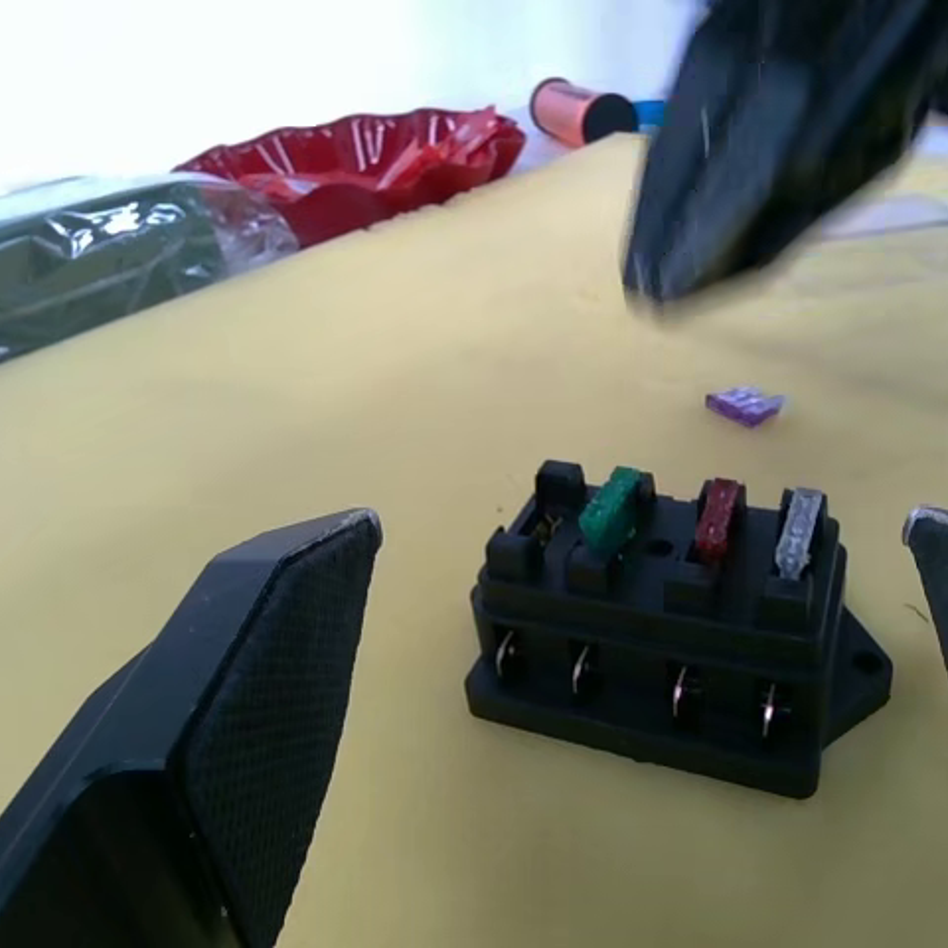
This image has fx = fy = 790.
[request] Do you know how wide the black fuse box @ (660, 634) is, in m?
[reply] About 0.053 metres
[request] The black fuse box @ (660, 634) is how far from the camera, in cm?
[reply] About 13.6 centimetres
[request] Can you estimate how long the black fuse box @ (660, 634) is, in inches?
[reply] About 3.2 inches
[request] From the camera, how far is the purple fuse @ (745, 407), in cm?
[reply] About 23.7 centimetres
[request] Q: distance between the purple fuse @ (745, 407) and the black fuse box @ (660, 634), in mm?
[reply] About 117 millimetres
